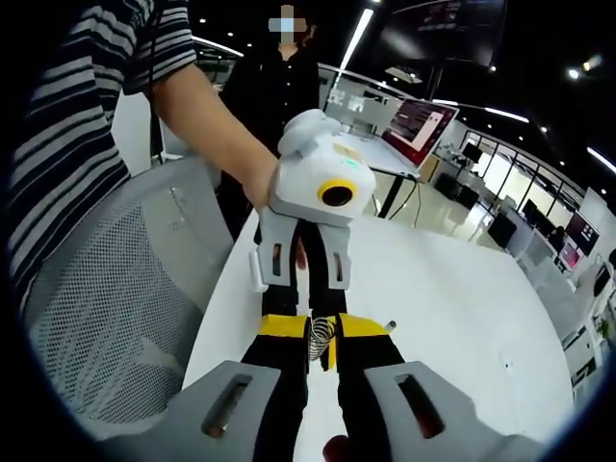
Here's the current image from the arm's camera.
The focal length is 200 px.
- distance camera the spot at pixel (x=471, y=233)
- 294.6 cm
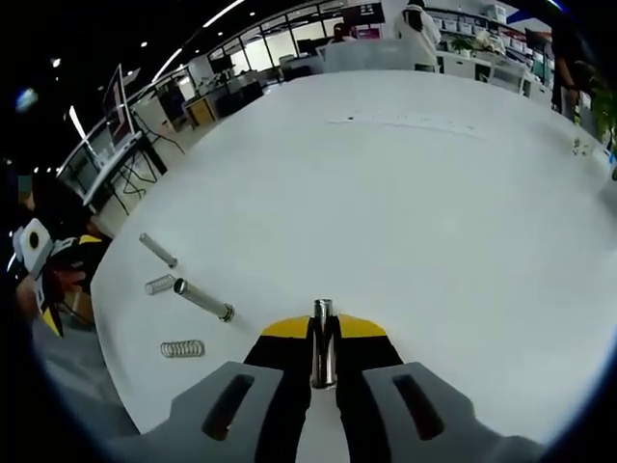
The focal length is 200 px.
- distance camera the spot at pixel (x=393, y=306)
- 13.2 cm
